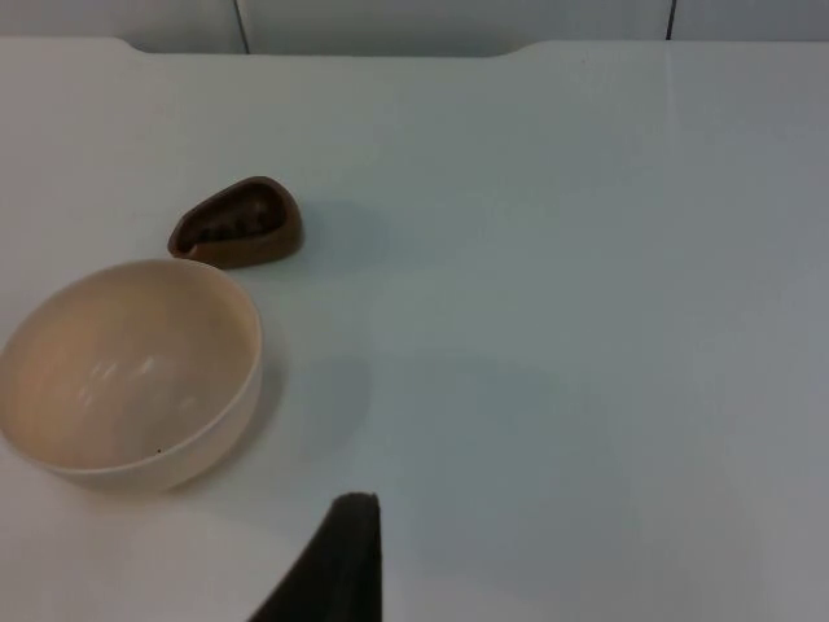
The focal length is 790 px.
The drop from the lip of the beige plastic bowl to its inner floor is 0.067 m.
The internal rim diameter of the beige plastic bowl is 0.136 m.
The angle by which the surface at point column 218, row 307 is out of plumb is 14°.
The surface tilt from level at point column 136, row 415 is 1°.
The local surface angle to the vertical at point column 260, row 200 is 60°.
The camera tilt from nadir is 42°.
